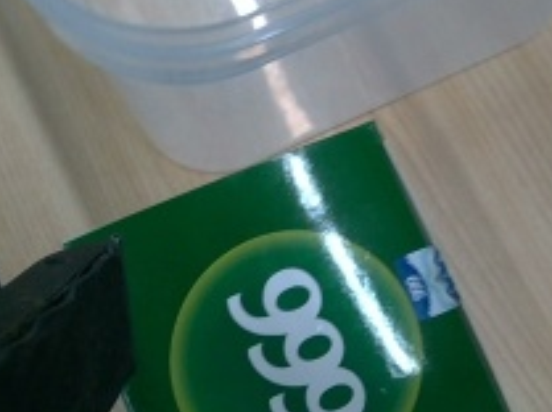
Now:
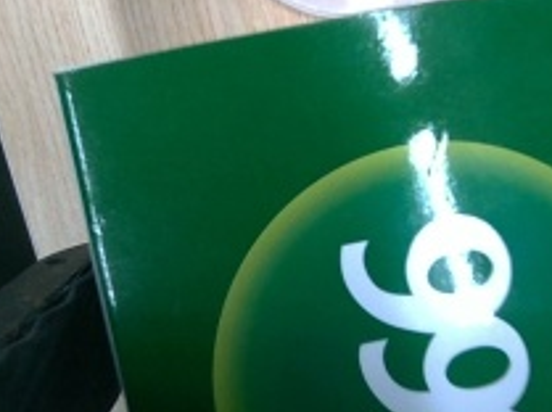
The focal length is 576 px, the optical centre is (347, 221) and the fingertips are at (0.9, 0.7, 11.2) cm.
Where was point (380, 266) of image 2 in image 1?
[249, 304]
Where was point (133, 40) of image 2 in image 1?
[93, 215]
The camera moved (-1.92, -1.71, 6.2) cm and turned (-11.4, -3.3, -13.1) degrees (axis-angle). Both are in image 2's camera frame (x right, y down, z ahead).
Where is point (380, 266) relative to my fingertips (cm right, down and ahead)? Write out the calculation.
In image 1: (249, 304)
Lens distortion: small
With the camera's turn undone = (249, 304) rotated by (11.4, 3.3, 13.1) degrees = (280, 169)
Shift in x = 280 - 380 = -100 px
Pixels from centre = 280 - 347 = -67 px
Depth = (focal length × move right - pixels from centre × move ahead) / shift = (576 × (-1.92) - (-67) × 6.2) / (-100) = (-1105.92 - (-415.4)) / (-100) = -690.52 / (-100) = 6.9 cm
Right of the camera = (x - centre x) × depth / focal length = (380 - 347) × 6.9 / 576 = 0.4 cm
Down from the camera = (y - centre y) × depth / focal length = (266 - 221) × 6.9 / 576 = 0.5 cm
From the fingertips = (right, down, depth) - fingertips = (0.4, 0.5, 6.9) - (0.9, 0.7, 11.2) = (-0.5, -0.2, -4.3) cm
Would closing now pinch that exact spot? maybe
